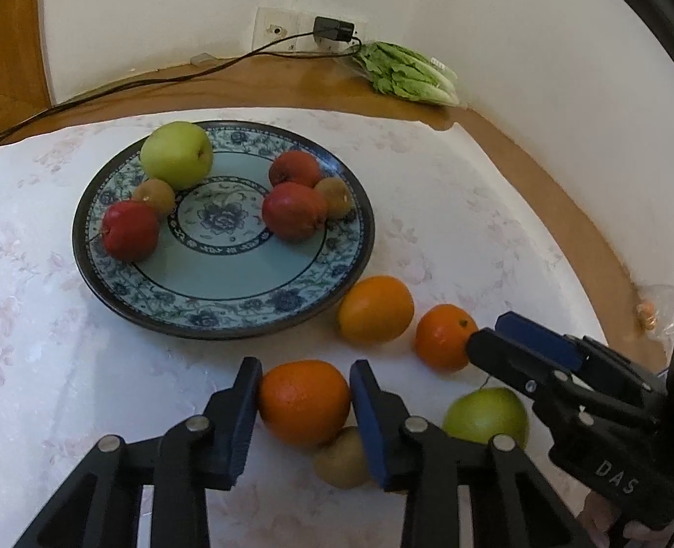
Question: Distance from camera: which is greater, the spot at (524, 220) or the spot at (409, 312)?
a: the spot at (524, 220)
b: the spot at (409, 312)
Answer: a

Question: In three-dimensional space, how far apart are the spot at (421, 440) and the spot at (465, 213)?
a: 13 inches
b: 9 inches
c: 20 inches
d: 31 inches
Answer: b

Question: Find the depth of the spot at (366, 507).
a: 7 inches
b: 4 inches
Answer: b

Question: How far back from the lens is the spot at (336, 331)?
a: 12 inches
b: 26 inches
c: 6 inches
Answer: c

Question: How far does the spot at (465, 213) lie from the point of view of this shot?
a: 10 inches
b: 5 inches
Answer: a

Question: Please report the distance between the lens and the spot at (66, 174).
a: 2 inches
b: 4 inches
c: 3 inches
d: 6 inches
Answer: d

